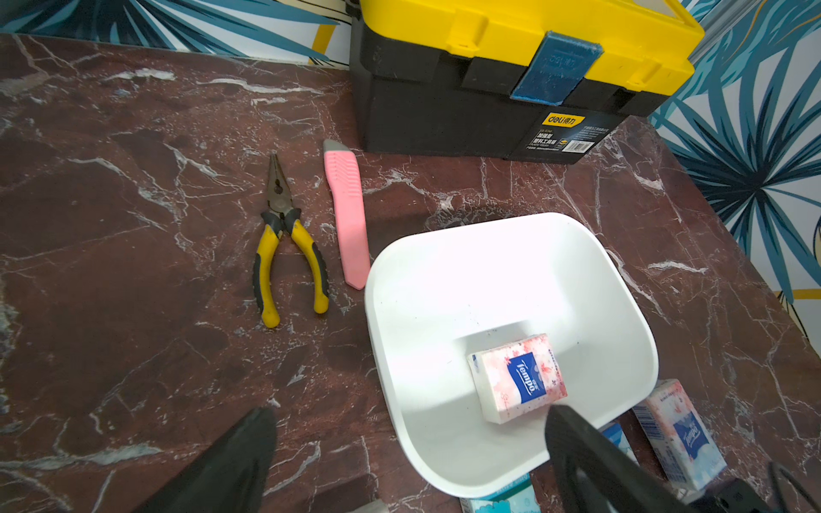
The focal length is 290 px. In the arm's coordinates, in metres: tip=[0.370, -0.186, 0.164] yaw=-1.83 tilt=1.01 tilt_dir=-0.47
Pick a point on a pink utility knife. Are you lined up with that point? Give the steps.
Pink utility knife: pixel (340, 159)
Going straight down, the gripper lands at: (349, 422)
Gap right in the picture ~ -0.034 m
Gap up in the picture ~ 0.227 m
Picture right, in the arm's axes = (cos(yaw), sin(yaw)) = (cos(-1.83), sin(-1.83)) = (-0.256, -0.967)
Picture up, in the arm's axes = (-sin(yaw), cos(yaw)) = (0.967, -0.256)
Move = gap right * picture right + gap up * picture up = -0.034 * (-0.256, -0.967) + 0.227 * (0.967, -0.256) = (0.228, -0.025) m
Target = tip + move = (0.370, -0.186) + (0.228, -0.025) = (0.598, -0.211) m
Length of the move = sqrt(0.228**2 + (-0.025)**2) = 0.229 m
Lined up (within 0.02 m)? 0.229 >= 0.02, so no
